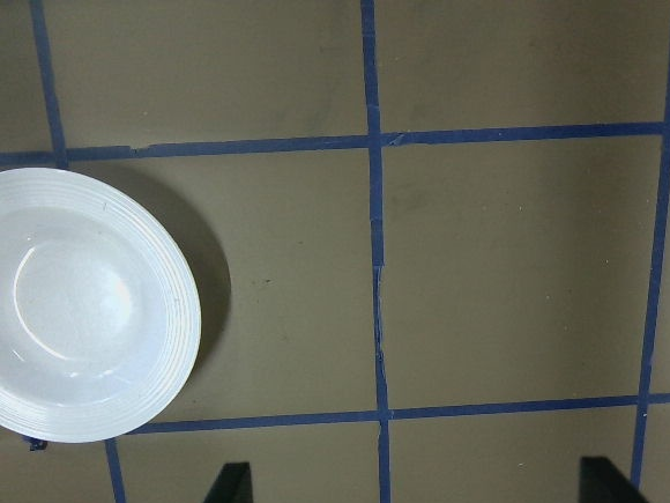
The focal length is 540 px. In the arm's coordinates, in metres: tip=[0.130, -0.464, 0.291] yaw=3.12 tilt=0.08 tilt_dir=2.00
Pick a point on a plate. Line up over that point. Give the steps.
Plate: pixel (101, 307)
Spot straight below the gripper: (373, 281)
Error right in the picture ≈ -0.225 m
Error up in the picture ≈ -0.014 m
Picture right, in the arm's axes = (cos(yaw), sin(yaw)) = (cos(3.12), sin(3.12)) = (-1.000, 0.022)
Picture up, in the arm's axes = (-sin(yaw), cos(yaw)) = (-0.022, -1.000)
Move = error right × picture right + error up × picture up = -0.225 × (-1.000, 0.022) + (-0.014) × (-0.022, -1.000) = (0.225, 0.009) m
New position = tip + move = (0.130, -0.464) + (0.225, 0.009) = (0.355, -0.455) m
Length of the move = √(0.225² + 0.009²) = 0.225 m
Lined up before moving (within 0.02 m)? 0.225 ≥ 0.02, so no
